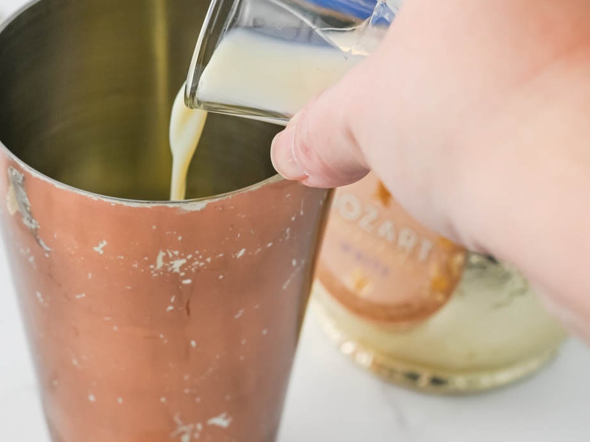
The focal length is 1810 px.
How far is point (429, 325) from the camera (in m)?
0.597
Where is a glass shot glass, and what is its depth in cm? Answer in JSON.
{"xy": [282, 29], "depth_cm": 47.7}
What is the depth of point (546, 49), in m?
0.403
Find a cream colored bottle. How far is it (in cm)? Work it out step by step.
Position in the image: (424, 301)
Edges: (323, 240), (538, 368)
Size in the image = sqrt((538 - 323)^2 + (368 - 240)^2) = 250 px
True size: about 8.3 cm
Distance from the camera = focal length * true size / size in the image = 1810 * 8.3 / 250 = 60.1 cm
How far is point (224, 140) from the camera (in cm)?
57.1
